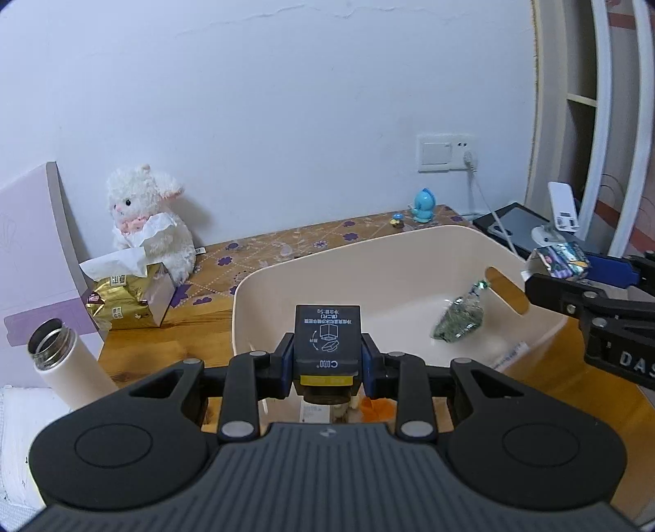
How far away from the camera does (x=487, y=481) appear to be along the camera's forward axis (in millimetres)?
40

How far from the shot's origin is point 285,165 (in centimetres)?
58.6

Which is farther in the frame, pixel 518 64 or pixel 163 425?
pixel 518 64

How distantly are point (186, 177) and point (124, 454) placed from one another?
1.959 ft

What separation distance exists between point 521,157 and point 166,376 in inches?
36.71

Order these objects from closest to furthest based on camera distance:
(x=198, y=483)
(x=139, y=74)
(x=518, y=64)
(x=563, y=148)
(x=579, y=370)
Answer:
(x=198, y=483), (x=579, y=370), (x=139, y=74), (x=518, y=64), (x=563, y=148)

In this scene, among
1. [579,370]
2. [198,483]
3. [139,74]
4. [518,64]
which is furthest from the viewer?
[518,64]

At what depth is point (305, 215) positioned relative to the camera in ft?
2.15

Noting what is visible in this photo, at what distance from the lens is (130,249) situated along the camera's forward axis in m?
0.41

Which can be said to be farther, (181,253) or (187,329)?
(181,253)

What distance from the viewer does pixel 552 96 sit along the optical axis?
1.908 feet

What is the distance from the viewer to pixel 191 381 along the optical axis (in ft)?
0.26

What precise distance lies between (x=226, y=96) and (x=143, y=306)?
395 mm

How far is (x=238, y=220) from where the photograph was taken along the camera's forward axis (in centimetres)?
62.5

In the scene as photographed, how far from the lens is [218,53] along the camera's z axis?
43.0cm

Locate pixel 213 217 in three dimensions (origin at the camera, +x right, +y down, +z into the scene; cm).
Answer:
(-23.9, -10.5, 60.6)

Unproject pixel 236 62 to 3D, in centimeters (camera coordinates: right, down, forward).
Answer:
(-16.6, -37.5, 45.0)

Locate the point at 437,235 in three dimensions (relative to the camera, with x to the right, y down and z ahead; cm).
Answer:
(13.9, -4.0, 36.9)

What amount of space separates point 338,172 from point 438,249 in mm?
322

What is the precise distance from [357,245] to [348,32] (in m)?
0.44

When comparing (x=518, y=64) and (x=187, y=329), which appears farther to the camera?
(x=518, y=64)

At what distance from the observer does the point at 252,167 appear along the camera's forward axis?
1.872 ft

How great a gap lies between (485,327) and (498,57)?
2.153ft
